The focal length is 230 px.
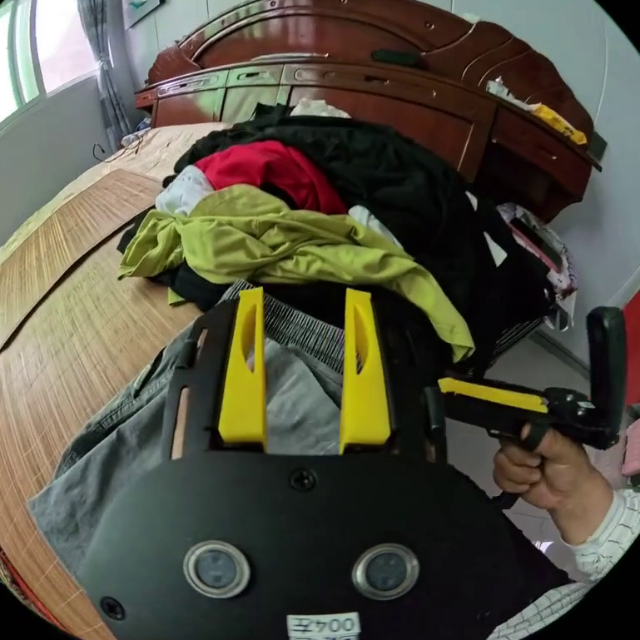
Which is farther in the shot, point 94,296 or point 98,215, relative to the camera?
point 98,215

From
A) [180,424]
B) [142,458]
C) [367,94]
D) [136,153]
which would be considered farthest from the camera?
[136,153]

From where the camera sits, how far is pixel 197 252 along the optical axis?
1.152 ft

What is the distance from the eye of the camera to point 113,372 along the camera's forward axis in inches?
12.69

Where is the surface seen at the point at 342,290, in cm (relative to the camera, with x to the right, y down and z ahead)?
(3.5, -4.4, 35.8)

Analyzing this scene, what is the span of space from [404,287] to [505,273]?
0.234 meters

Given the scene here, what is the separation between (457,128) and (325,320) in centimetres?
68.5

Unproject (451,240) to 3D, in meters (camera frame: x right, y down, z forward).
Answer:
(0.227, -0.129, 0.352)

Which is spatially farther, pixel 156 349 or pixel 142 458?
pixel 156 349

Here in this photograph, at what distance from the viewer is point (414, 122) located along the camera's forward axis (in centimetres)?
52.1

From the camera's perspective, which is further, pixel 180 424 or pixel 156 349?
pixel 156 349

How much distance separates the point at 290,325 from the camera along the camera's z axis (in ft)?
1.098

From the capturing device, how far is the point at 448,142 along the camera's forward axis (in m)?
0.509

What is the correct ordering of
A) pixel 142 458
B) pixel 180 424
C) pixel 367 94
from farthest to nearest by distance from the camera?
pixel 367 94, pixel 142 458, pixel 180 424

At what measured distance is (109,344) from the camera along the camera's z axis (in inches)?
13.62

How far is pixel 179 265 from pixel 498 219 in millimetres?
673

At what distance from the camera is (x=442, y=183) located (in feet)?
1.074

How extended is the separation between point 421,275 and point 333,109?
626 mm

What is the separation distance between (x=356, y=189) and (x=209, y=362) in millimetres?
373

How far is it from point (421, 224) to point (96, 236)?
877 millimetres

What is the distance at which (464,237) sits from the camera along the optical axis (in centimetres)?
35.3

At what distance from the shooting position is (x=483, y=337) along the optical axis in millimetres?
388

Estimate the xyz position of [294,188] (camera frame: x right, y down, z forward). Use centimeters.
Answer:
(-4.2, -22.4, 35.9)
